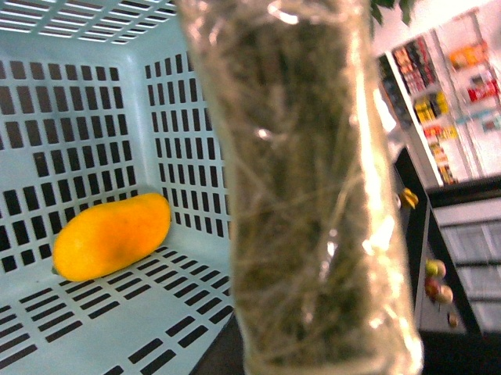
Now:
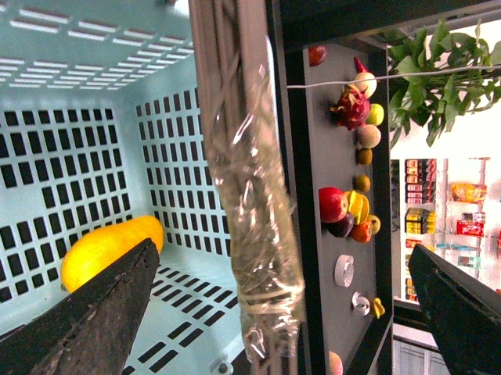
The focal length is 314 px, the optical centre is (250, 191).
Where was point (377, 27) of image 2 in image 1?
out of view
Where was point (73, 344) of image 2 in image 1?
on the gripper
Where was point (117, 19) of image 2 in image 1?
out of view
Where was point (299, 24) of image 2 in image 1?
out of view
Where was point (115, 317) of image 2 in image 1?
on the gripper
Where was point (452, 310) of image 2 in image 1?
on the gripper
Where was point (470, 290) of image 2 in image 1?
on the gripper
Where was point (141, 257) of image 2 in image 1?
on the gripper
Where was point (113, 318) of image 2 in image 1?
on the gripper
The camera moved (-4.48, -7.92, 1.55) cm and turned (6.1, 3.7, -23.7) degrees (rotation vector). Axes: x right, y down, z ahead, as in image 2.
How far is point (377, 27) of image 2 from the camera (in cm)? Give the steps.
Match in image 1: out of view, so can't triangulate
Estimated depth ~ 50.2 cm
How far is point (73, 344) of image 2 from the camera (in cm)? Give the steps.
Match in image 1: it moves with the camera, so can't triangulate
Estimated depth ~ 6.3 cm
